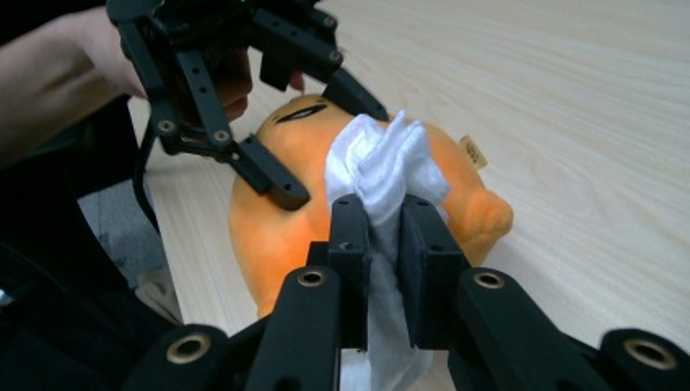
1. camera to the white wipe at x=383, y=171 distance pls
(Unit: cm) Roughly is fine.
Around 10 cm.
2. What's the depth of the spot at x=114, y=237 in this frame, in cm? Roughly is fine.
Around 136 cm.
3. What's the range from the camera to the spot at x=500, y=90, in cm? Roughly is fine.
Around 30 cm.
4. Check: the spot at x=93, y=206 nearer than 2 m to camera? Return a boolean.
True
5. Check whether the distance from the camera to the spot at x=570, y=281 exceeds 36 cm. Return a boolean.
False
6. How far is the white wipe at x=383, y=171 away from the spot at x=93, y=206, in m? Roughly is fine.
Around 1.84 m.
